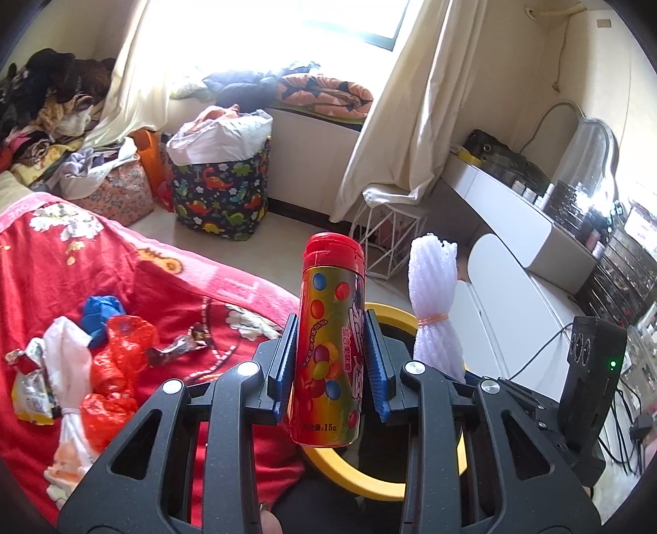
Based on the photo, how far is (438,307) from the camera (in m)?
0.189

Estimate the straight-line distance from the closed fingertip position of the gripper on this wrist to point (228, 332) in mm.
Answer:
199

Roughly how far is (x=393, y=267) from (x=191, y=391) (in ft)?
4.545

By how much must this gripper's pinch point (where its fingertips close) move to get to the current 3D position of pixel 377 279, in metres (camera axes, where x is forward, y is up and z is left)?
(1.192, -0.063, -0.259)

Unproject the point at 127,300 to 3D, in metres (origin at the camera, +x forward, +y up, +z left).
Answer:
(0.242, -0.049, 0.254)

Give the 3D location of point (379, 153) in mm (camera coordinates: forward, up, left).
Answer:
(1146, 530, -250)

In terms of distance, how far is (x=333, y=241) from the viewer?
0.360 ft

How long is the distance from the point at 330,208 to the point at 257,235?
0.465m

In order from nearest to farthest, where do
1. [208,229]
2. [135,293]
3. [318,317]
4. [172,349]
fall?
[318,317]
[172,349]
[135,293]
[208,229]

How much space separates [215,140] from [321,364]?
1065 millimetres

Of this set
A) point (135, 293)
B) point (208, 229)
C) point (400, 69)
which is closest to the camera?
point (135, 293)

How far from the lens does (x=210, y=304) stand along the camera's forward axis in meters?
0.289

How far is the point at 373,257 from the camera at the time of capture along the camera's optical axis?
1.416m

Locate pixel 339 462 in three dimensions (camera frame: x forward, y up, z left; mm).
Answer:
(168, -175, -10)

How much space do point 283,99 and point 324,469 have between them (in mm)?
1482

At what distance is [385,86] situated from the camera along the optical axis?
93.1 centimetres

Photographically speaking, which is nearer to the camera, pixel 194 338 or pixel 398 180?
pixel 194 338

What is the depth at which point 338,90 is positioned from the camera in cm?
113.6

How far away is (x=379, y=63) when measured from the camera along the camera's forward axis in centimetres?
149.0

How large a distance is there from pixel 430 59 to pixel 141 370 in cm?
137.6

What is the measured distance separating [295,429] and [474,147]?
4.736ft

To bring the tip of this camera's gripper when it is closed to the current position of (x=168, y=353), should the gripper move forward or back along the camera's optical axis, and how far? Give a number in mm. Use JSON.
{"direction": "forward", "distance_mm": 80}

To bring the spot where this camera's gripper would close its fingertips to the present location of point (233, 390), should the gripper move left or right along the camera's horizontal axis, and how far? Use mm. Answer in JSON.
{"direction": "left", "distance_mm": 28}

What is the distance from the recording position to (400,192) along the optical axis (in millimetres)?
1156

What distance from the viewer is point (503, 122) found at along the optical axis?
104.4 centimetres

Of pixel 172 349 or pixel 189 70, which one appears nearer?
pixel 172 349
